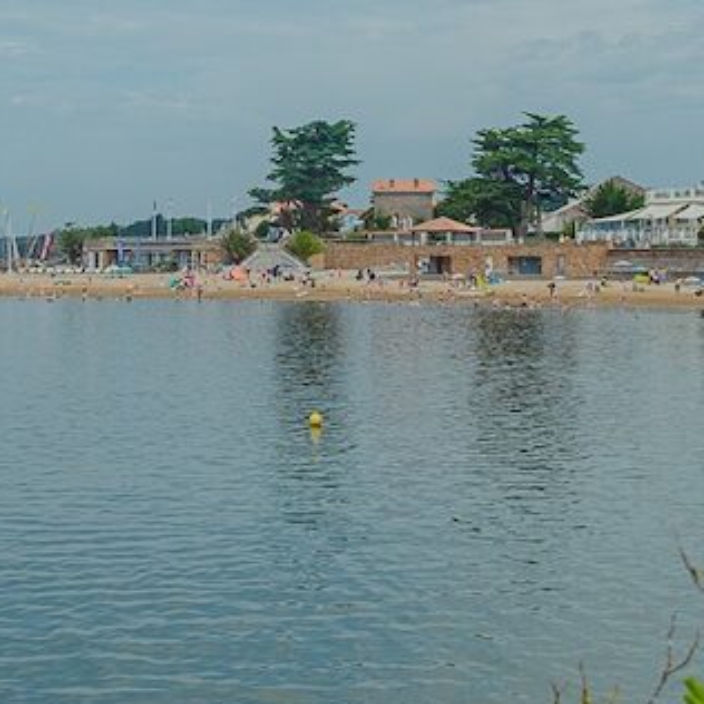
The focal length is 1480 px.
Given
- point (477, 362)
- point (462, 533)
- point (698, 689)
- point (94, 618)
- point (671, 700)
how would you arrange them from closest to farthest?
point (698, 689), point (671, 700), point (94, 618), point (462, 533), point (477, 362)

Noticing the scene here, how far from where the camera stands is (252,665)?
2273 cm

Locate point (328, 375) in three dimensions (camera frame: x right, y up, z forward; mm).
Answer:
(-1006, -1007, 66151)

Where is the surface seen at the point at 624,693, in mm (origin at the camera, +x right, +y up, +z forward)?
(3669, -4556, 20283)

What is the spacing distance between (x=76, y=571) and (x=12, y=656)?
5242 mm

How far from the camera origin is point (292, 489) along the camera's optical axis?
3712 centimetres

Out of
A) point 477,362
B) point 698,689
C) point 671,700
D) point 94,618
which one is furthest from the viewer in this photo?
point 477,362

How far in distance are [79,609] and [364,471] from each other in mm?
15006

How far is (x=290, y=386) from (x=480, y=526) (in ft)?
100

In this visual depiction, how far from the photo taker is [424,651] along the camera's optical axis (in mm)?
23106

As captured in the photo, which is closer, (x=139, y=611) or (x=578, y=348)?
(x=139, y=611)

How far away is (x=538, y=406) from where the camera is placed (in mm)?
52909

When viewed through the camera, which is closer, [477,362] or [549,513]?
[549,513]

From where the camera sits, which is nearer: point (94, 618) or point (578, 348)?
point (94, 618)

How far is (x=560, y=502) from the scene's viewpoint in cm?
3438

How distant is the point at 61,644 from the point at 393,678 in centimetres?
545

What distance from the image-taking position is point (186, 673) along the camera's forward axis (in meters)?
22.4

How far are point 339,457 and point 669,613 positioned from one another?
18892 millimetres

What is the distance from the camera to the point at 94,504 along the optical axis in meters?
35.6

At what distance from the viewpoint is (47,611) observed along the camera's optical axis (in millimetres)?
25885

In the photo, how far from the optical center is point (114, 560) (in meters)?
29.6

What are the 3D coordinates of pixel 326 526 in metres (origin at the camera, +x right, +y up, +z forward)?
(-0.53, -3.72, 32.46)

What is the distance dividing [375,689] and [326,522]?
1161 cm
